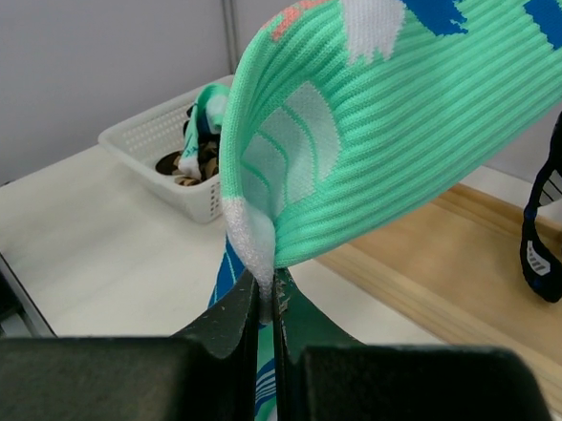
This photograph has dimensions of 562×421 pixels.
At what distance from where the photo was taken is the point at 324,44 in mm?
114

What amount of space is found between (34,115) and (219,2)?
53.0 cm

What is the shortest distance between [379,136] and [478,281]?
18.05 inches

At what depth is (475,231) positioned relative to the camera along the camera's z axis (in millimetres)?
567

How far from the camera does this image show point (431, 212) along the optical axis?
60.3cm

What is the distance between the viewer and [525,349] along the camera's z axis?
1.229ft

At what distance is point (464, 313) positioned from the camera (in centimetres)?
40.9

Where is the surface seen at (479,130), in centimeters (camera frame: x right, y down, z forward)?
(6.9, -2.8, 13.0)

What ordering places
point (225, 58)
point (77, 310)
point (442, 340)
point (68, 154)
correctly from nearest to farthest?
point (442, 340) < point (77, 310) < point (68, 154) < point (225, 58)

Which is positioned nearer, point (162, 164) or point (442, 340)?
point (442, 340)

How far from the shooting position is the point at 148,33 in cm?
86.7

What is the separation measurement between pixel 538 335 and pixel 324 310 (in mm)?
251

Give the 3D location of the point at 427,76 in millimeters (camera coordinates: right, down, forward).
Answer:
(48, -44, 123)

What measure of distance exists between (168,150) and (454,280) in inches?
21.45

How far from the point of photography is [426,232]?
22.45 inches

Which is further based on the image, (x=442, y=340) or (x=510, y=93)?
(x=442, y=340)

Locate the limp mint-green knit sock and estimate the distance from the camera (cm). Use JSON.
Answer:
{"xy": [399, 128], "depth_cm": 12.3}

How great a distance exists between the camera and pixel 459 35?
0.407 ft
